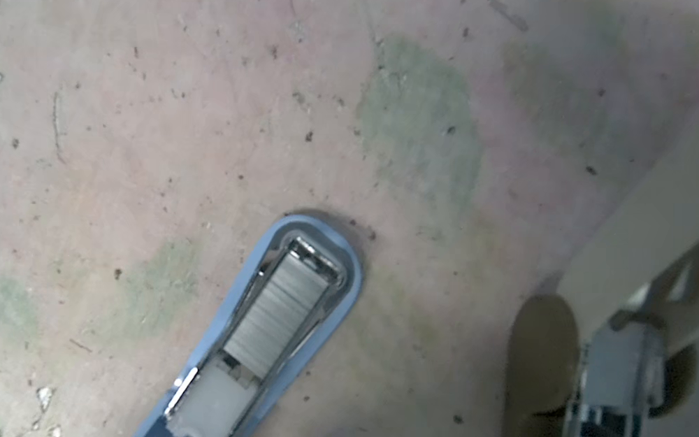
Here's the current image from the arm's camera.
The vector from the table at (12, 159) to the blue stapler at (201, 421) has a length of 8.4 cm.
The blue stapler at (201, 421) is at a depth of 11.2 cm.
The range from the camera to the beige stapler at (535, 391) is 11.9 cm.
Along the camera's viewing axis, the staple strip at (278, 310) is 12.3 cm out.
